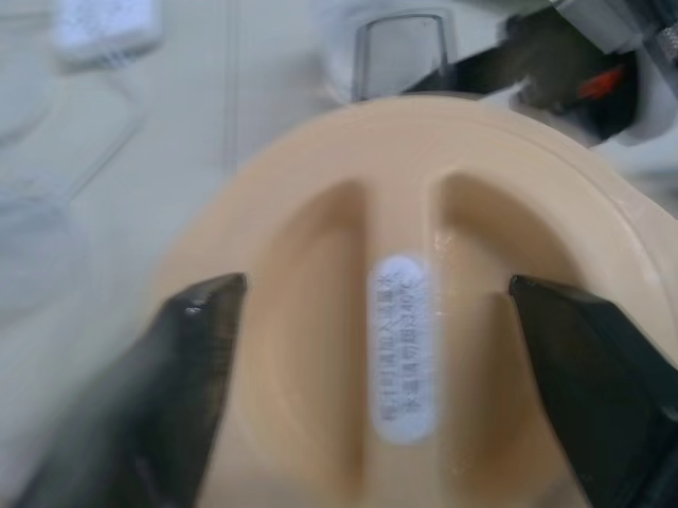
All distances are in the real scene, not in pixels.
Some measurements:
Input: Distance of point [280, 374] relative to point [477, 124]?
Output: approximately 8.3cm
Input: Taking 20cm as the threshold, is point [547, 414] beyond it from the camera? Reply YES or NO.
Output: NO
Input: what's the real distance point [547, 414] to point [341, 143]
Output: approximately 8.0cm
Input: Depth estimate for point [341, 143], please.
Output: approximately 11.2cm
Input: Distance from point [450, 414] to point [343, 486]?
Output: approximately 2.8cm
Input: I'd like the distance from the camera to point [280, 374].
Output: approximately 10.5cm
